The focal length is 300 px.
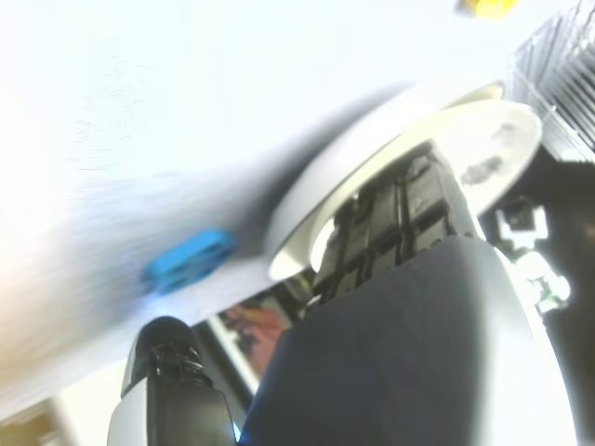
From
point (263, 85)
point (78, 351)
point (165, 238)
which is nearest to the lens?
point (263, 85)

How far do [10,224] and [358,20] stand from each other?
0.338ft

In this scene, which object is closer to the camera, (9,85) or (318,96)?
(9,85)

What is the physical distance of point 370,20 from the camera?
8.9 centimetres

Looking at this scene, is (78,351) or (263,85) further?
(78,351)

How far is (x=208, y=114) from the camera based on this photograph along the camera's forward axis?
0.081 m

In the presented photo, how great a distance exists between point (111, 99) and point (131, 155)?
0.018 metres

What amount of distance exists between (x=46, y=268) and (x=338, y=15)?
112 mm

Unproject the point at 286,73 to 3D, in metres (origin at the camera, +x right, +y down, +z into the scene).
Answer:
(-0.009, -0.046, 0.086)

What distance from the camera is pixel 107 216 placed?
0.294 feet

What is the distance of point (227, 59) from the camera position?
0.230 feet

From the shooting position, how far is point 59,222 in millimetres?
79

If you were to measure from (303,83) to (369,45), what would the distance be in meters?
0.026

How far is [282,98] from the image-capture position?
0.307 feet

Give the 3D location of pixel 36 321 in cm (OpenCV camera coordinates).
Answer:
(-10.7, 3.2, 11.4)

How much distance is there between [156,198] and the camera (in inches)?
3.81

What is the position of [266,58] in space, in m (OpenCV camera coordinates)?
(-0.013, -0.045, 0.077)

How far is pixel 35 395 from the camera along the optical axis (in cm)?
18.7

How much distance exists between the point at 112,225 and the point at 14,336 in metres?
0.068

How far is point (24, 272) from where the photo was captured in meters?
0.087

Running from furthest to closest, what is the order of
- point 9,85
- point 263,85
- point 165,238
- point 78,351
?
point 78,351 > point 165,238 > point 263,85 > point 9,85

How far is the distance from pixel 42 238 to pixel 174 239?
4.9 centimetres
